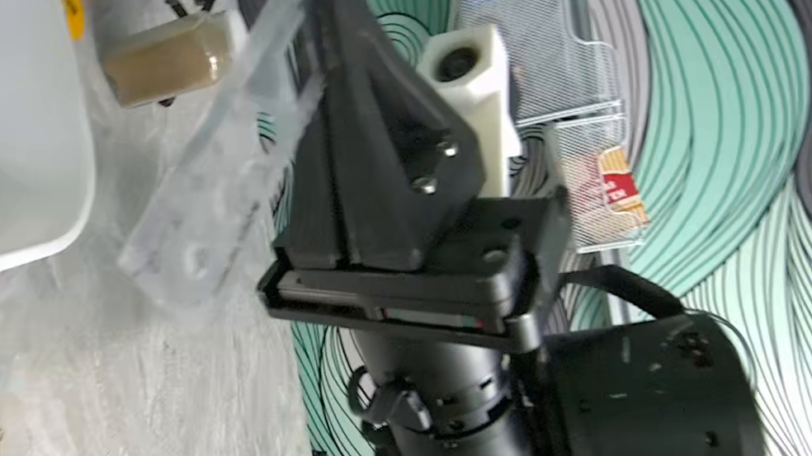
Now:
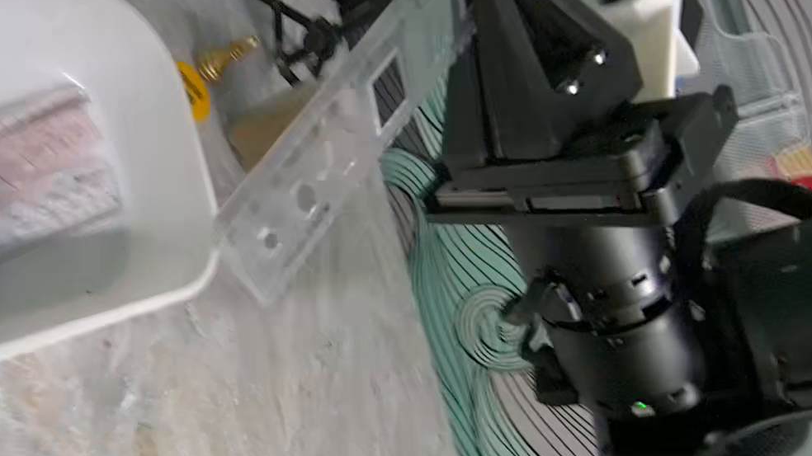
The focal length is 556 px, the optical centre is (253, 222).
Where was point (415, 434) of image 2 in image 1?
[269, 387]
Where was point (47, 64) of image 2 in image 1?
out of view
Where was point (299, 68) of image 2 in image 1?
[187, 0]
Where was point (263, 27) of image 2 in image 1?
out of view
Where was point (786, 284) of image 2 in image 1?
moved
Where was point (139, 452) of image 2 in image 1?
out of view
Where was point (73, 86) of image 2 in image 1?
out of view
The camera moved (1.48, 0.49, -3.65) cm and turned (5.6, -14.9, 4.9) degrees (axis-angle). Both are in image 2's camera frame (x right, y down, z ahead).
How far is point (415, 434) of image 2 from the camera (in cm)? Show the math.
In image 1: (269, 387)
Lens distortion: small, but non-square pixels can throw off triangulation
Depth by eye ≈ 64.3 cm
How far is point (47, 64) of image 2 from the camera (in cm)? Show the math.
In image 1: out of view, so can't triangulate
Depth by eye ≈ 32.8 cm
